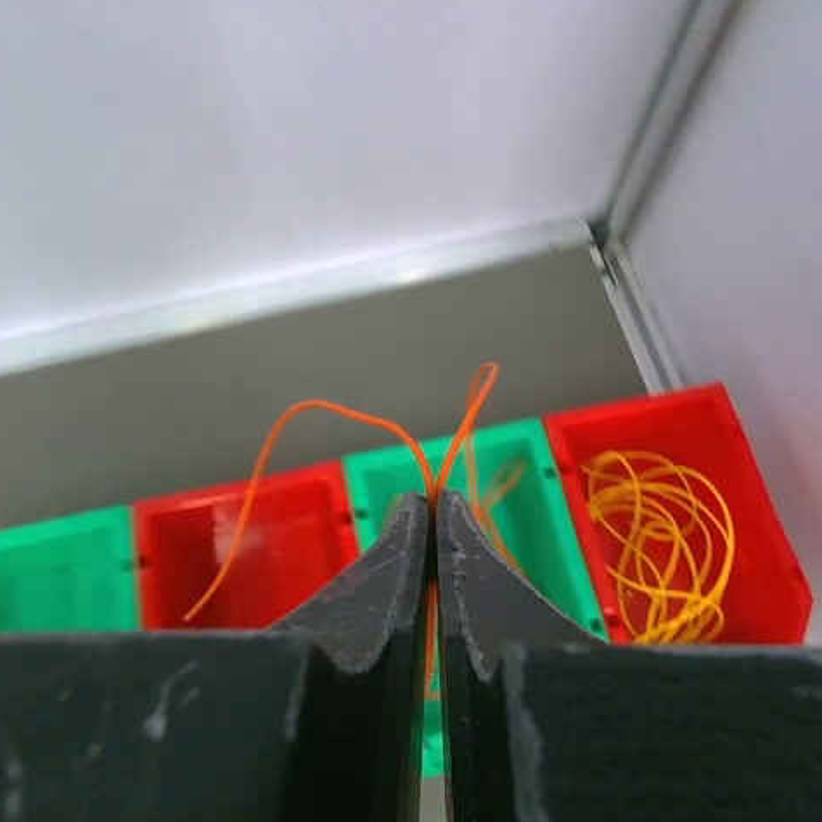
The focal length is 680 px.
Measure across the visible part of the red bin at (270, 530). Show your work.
Actual span ≈ 11.9 cm
Opposite edges: (139, 578), (354, 531)
Span in pixels = √((354 - 139)² + (578 - 531)²) = 220 px
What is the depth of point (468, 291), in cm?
53.7
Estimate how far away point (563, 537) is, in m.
0.388
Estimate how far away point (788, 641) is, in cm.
40.0
